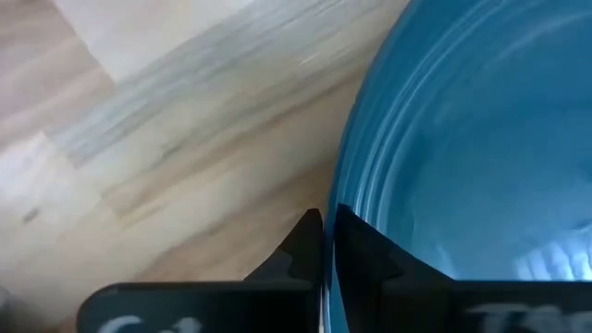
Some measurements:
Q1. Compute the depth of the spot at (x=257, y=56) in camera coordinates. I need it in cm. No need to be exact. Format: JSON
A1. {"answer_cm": 10}

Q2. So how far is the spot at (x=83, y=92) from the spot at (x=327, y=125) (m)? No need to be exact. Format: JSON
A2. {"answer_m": 0.08}

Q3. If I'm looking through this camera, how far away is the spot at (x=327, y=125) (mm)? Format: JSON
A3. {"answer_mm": 113}

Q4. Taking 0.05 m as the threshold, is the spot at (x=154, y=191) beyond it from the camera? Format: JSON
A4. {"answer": true}

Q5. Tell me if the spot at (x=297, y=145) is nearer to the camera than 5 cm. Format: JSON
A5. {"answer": false}

